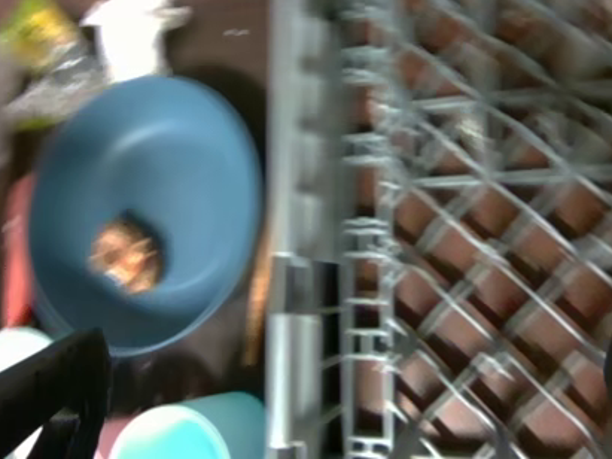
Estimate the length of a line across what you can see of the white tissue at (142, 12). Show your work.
Real span ≈ 8.7 cm
Opposite edges: (85, 16), (187, 10)
Apparent span = √((187 - 85)² + (16 - 10)²) = 102 px
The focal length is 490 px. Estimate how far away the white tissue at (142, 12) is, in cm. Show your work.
Distance = focal length · real span / apparent span = 490 · 8.7 / 102 = 41.8 cm
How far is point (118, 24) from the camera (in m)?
0.408
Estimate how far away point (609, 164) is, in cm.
30.2
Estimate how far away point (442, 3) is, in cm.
35.1
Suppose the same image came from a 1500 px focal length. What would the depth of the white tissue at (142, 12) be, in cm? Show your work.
Distance = focal length · real span / apparent span = 1500 · 8.7 / 102 = 127.9 cm
